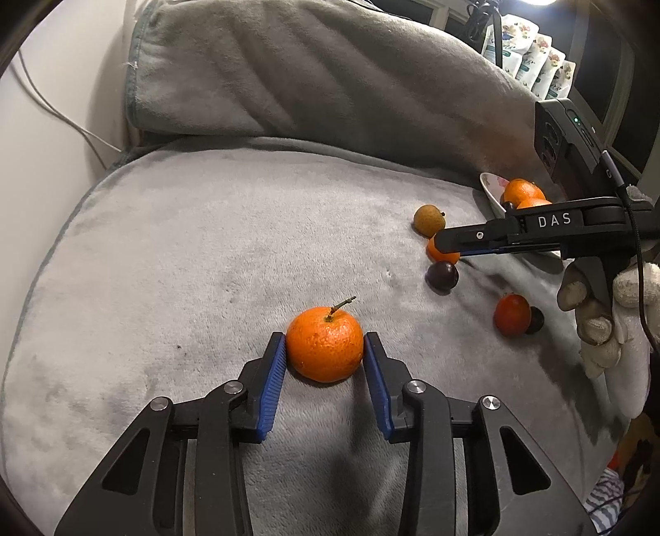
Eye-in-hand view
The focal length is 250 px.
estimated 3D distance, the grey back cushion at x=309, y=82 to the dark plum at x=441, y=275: 9 inches.
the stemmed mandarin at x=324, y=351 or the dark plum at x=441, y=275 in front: The stemmed mandarin.
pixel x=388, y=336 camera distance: 5 inches.
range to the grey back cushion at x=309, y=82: 8 inches.
